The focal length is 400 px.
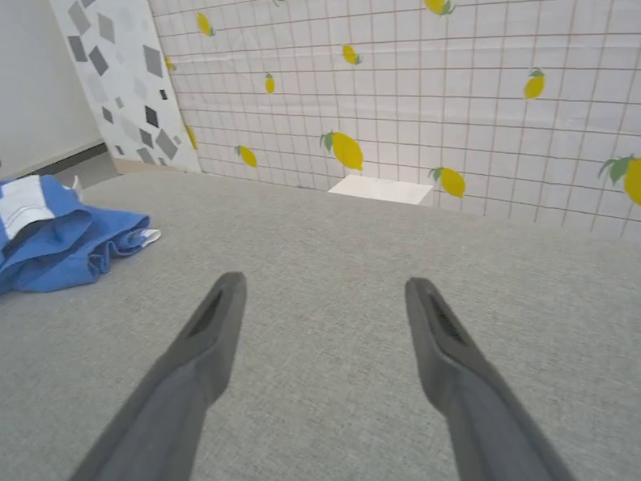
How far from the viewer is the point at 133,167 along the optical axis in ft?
5.075

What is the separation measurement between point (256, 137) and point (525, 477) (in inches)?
43.22

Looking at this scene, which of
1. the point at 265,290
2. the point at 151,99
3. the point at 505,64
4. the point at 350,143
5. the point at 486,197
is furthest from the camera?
the point at 151,99

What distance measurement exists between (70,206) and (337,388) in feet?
0.896

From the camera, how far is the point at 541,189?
75.9 centimetres

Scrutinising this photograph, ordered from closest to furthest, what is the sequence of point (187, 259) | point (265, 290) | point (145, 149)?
point (265, 290)
point (187, 259)
point (145, 149)

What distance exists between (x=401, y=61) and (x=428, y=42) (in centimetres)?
6.1

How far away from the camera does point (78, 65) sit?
54.24 inches

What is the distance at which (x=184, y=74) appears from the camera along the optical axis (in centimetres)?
111.5

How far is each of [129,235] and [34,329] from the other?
0.104 meters

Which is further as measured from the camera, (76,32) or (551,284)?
(76,32)

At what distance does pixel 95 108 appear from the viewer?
1.473m

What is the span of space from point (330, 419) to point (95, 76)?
1.550 m

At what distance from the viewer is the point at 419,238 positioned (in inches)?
12.65

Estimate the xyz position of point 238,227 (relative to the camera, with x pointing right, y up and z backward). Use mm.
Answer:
(-75, 11, -367)

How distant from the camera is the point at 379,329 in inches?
9.32

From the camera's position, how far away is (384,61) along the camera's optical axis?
2.617ft

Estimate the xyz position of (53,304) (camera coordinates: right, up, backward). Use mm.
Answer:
(-208, -50, -301)

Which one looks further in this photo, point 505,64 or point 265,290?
point 505,64

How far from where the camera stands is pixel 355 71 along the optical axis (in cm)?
84.1

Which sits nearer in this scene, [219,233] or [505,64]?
[219,233]

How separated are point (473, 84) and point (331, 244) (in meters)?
0.566

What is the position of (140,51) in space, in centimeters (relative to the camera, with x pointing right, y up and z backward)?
(-53.0, 55.9, -116.3)
